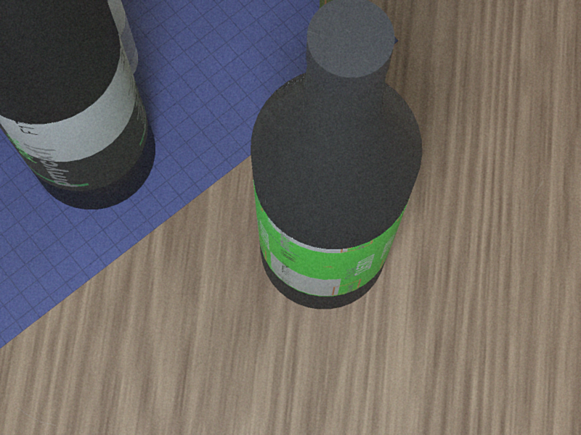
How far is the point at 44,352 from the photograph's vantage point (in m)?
0.650

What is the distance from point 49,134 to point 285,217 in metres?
0.134

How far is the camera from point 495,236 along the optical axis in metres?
0.669

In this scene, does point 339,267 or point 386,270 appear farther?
point 386,270

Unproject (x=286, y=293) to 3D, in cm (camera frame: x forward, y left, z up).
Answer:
(64.6, 0.2, -4.4)

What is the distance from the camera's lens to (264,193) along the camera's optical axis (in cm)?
48.3

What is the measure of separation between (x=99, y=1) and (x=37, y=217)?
0.209 m

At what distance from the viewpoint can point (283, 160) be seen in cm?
46.0

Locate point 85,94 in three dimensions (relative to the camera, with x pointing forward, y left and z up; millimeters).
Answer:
(516, 96, 58)

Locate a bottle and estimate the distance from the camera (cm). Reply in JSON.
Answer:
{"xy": [334, 161], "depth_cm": 44.3}

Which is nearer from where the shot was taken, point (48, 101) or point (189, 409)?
point (48, 101)

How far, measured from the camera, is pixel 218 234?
66.9cm

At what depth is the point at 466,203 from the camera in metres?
0.675

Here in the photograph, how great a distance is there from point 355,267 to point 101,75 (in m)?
0.158

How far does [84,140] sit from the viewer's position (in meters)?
0.560

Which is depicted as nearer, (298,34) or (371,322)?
(371,322)

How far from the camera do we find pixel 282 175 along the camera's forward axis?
466mm

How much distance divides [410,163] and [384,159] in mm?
25
